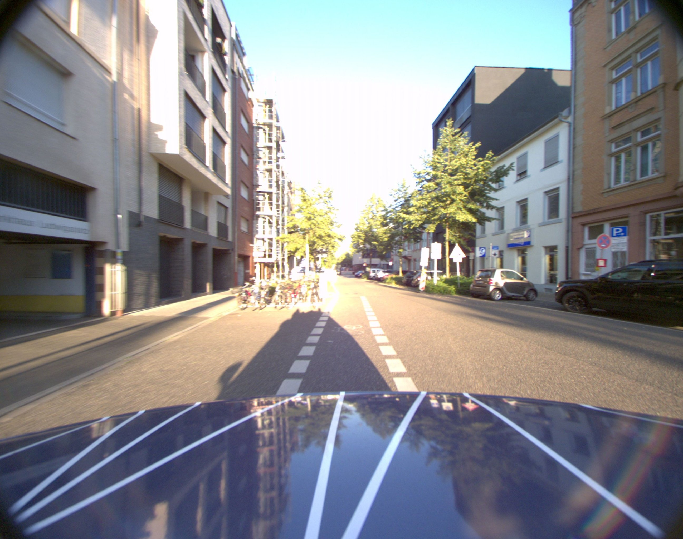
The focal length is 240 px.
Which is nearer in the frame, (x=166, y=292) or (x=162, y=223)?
(x=162, y=223)

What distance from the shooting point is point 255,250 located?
21.7 meters

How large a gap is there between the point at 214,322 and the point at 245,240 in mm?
13145

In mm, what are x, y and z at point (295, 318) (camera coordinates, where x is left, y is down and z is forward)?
(1557, 1537, 7950)

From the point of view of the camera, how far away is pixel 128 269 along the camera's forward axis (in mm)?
7953

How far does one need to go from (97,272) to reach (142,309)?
1.96 meters

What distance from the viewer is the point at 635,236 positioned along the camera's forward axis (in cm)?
1050

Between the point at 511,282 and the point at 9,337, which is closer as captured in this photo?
the point at 9,337

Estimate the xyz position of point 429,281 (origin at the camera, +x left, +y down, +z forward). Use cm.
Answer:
(-621, 66, 1719)

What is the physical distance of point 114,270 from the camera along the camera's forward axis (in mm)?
7059

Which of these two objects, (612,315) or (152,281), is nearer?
(612,315)

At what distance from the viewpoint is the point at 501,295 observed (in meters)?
11.2

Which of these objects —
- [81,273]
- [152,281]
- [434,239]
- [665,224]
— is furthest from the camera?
[434,239]

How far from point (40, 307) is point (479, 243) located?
84.4 feet

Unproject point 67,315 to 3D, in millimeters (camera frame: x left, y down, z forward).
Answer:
(8328, 1297, 7253)

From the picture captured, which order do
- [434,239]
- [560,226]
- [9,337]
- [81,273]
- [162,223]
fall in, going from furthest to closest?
1. [434,239]
2. [560,226]
3. [162,223]
4. [81,273]
5. [9,337]

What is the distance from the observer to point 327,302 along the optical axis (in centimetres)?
1161

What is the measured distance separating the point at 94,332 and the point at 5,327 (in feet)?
8.50

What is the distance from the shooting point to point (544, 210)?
591 inches

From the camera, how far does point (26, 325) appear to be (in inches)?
262

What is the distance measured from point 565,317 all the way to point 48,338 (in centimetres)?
1416

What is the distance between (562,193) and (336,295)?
14.4 metres

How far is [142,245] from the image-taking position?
856 cm
